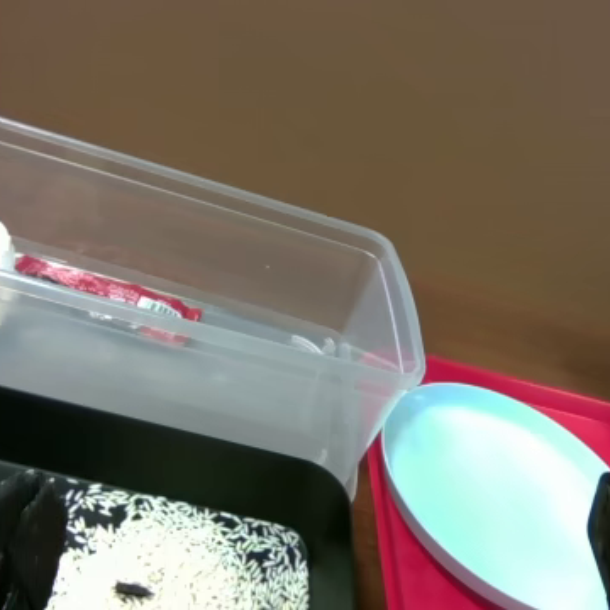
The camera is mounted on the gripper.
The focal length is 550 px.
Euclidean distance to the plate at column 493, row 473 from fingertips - 0.315 meters
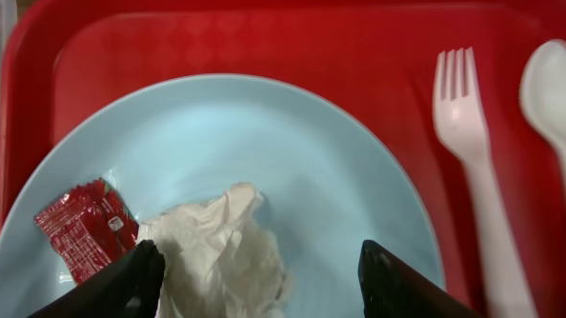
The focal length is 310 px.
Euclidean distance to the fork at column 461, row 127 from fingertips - 0.128 meters
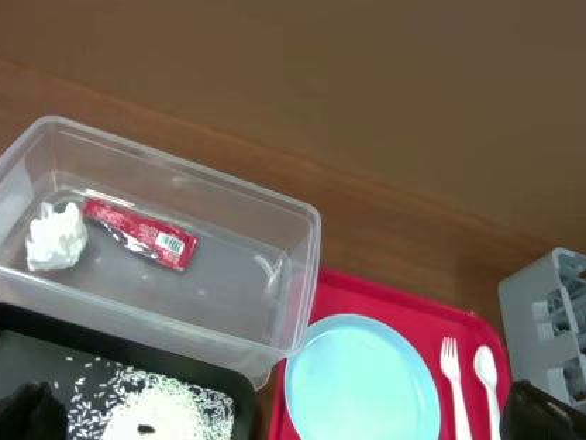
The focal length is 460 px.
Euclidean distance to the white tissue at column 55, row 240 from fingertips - 0.423 meters
